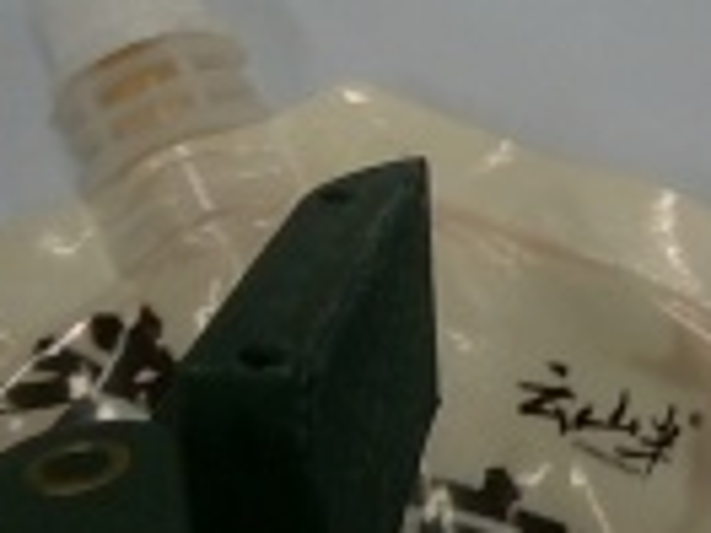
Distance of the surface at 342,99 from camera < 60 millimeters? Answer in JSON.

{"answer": false}

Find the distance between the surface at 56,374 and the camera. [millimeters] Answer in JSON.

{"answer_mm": 130}

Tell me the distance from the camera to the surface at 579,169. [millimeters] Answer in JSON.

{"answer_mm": 135}

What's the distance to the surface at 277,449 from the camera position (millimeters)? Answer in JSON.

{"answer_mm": 71}

